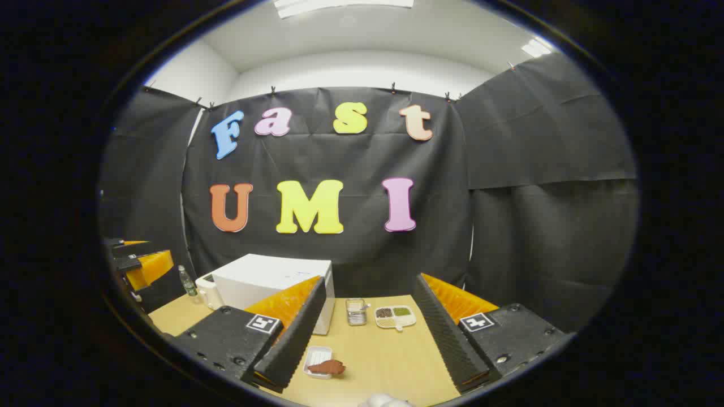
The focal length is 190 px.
Is the white microwave oven located at <271, 282> further away from the camera than the surface at <465, 126>? Answer yes or no.
no
Estimate how far from the lens the divided dish located at <395, 317> is.
575 millimetres or so.
Tell me how far into the scene the surface at <474, 190> sits, measured from the camera.
Maybe 907 millimetres.
What's farther from the viewpoint: the surface at <508, 246> or the surface at <451, 174>?
My answer is the surface at <451, 174>.
Distance of the surface at <491, 282> from camera < 440 millimetres? Answer yes or no.
no
